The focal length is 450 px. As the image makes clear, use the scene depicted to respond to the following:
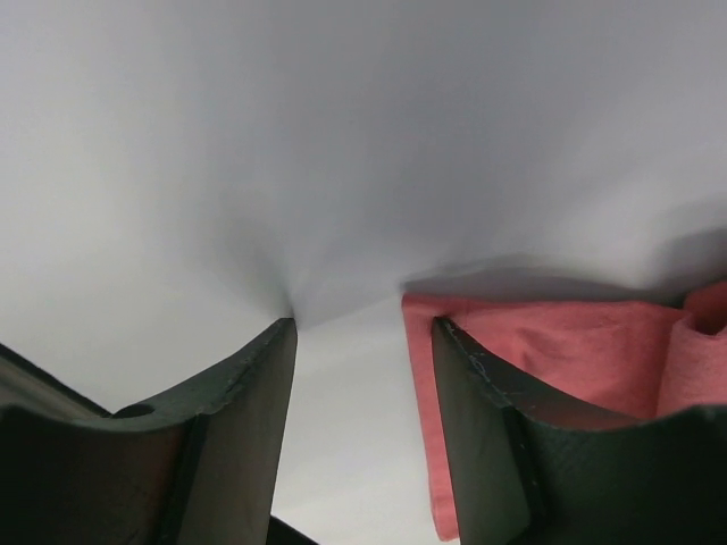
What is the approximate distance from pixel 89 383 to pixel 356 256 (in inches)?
5.00

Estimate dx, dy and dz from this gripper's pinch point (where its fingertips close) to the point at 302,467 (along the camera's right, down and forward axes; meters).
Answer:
(-0.029, 0.082, 0.069)

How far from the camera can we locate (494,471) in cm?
7.9

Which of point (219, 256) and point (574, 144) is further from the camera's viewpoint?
point (219, 256)

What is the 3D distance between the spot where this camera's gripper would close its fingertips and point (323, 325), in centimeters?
1.3

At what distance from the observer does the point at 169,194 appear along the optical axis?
120mm

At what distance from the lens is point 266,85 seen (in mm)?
102

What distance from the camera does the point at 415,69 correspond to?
99 millimetres

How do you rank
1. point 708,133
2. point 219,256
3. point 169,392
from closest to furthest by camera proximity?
point 169,392 < point 708,133 < point 219,256

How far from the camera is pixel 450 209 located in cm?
12.2

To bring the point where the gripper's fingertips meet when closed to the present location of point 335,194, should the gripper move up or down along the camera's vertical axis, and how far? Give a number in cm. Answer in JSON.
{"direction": "up", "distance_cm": 3.7}

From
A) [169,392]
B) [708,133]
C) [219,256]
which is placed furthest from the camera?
[219,256]

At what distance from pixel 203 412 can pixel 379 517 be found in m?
0.224

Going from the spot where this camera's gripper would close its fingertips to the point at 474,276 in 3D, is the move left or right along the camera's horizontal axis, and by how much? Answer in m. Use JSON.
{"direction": "right", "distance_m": 0.036}

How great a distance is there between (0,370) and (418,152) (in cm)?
19.8

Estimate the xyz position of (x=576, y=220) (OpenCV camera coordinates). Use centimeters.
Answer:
(5.9, -1.3, 12.4)

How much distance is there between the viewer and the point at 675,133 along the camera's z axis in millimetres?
107

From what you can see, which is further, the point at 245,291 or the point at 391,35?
the point at 245,291

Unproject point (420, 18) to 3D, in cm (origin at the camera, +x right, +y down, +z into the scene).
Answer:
(1.2, -5.2, 9.3)

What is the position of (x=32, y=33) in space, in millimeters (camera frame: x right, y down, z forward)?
(-72, -50, 96)

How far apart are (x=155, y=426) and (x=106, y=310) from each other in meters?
0.107

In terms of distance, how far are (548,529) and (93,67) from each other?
12.7cm

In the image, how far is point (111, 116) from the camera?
0.107 meters

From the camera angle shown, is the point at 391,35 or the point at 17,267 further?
the point at 17,267

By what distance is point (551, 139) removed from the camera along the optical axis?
0.357 ft

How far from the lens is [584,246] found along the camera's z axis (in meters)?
0.129

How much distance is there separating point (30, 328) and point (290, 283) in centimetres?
9.9
